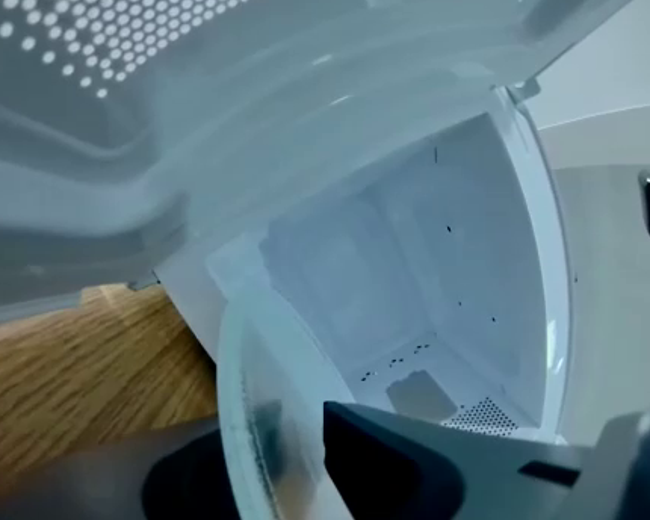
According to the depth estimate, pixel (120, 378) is 63 mm from the camera.
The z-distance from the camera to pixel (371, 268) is 355 mm.
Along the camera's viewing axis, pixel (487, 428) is 180 mm out.
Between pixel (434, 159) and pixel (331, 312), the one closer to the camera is pixel (434, 159).
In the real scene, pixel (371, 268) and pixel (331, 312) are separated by 93 mm, point to point.
